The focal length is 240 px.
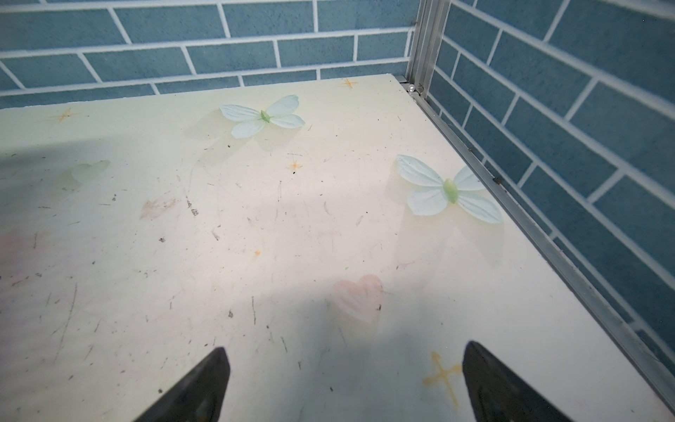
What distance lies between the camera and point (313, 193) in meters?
0.227

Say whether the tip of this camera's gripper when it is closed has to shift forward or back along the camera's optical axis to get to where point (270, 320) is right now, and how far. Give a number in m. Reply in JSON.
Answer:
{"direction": "forward", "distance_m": 0.064}

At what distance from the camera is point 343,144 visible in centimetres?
27.5

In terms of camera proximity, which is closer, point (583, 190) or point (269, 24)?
point (583, 190)

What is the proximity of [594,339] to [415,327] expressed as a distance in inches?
4.69

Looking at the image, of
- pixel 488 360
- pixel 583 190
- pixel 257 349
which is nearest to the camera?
pixel 488 360

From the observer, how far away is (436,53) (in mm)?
383

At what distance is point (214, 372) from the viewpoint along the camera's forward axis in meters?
0.082

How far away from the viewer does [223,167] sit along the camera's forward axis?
24.6cm

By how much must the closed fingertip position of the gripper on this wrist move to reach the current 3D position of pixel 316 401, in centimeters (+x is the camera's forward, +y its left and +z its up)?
(3.9, 1.3, -4.6)

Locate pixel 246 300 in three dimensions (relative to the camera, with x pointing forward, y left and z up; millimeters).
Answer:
(166, 67, -54)

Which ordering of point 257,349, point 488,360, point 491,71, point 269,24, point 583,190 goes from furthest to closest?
point 269,24 > point 491,71 > point 583,190 > point 257,349 > point 488,360

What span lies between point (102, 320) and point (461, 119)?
0.445 metres

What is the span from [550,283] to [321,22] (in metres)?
0.400

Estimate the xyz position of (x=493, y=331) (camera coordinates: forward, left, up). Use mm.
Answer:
(158, -101, -70)

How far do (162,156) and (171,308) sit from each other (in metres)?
0.171

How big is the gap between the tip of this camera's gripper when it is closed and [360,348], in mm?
63

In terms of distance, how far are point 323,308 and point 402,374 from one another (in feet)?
0.198

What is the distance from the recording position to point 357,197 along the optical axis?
0.740 ft

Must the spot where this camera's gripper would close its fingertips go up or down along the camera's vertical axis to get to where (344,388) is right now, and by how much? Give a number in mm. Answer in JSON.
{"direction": "down", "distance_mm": 42}

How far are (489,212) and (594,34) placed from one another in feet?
0.505

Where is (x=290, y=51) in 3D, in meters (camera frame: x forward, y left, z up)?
(0.359, 0.077, 0.237)

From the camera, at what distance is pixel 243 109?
1.032ft

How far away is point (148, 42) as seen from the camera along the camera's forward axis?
0.312 m

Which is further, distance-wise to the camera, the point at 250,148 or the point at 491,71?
the point at 491,71

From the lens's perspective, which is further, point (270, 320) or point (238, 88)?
point (238, 88)

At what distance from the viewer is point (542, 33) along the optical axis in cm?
22.9
